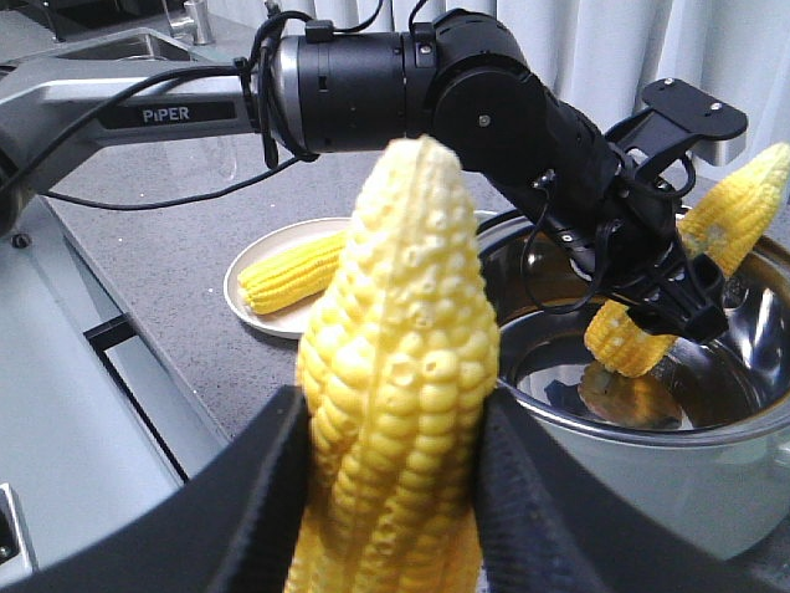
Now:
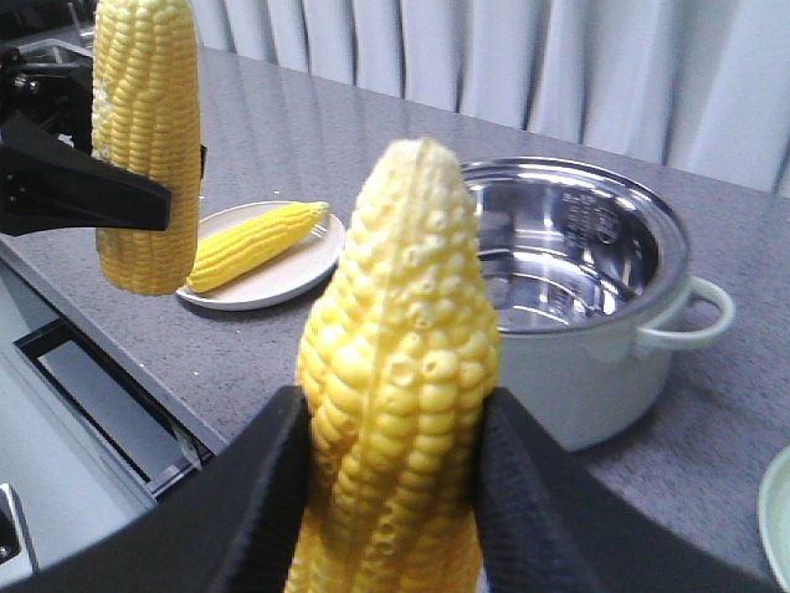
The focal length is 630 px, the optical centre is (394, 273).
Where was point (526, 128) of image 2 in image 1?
hidden
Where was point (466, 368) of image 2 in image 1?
moved
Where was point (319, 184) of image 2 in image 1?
hidden
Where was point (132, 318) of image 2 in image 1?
[190, 336]
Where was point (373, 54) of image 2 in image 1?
hidden
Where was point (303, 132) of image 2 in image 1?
hidden
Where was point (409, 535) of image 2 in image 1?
moved
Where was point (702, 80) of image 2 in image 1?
out of view
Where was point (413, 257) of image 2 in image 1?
moved
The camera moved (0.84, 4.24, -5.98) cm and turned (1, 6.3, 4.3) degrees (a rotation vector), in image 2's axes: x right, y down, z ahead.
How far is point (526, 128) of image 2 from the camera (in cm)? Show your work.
Same point in image 1: hidden, so can't triangulate
Depth by eye ≈ 96.3 cm
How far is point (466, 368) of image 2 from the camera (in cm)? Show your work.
Same point in image 1: it moved, so can't triangulate
Depth by eye ≈ 10.8 cm
